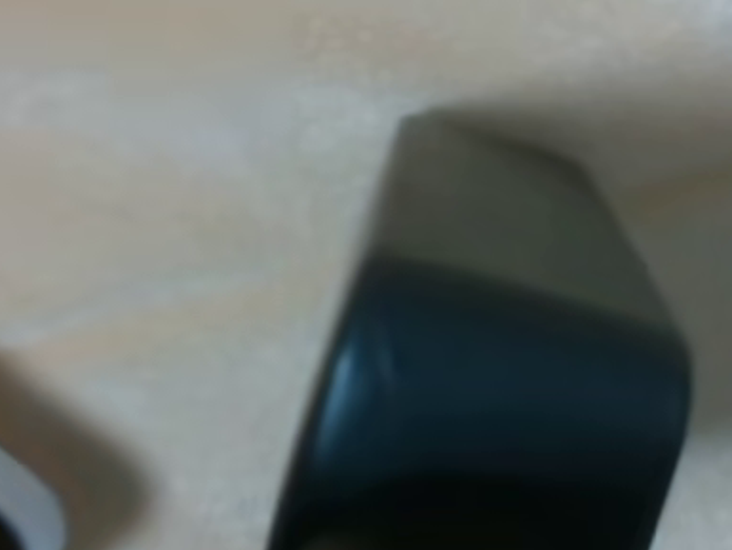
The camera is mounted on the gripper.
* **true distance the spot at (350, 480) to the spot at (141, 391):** 0.12 m.
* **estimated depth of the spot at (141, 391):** 0.22 m.
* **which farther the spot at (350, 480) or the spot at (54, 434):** The spot at (54, 434).
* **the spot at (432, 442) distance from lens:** 0.11 m.
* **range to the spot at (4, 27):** 0.20 m.
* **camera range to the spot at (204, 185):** 0.21 m.
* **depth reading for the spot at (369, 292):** 0.11 m.
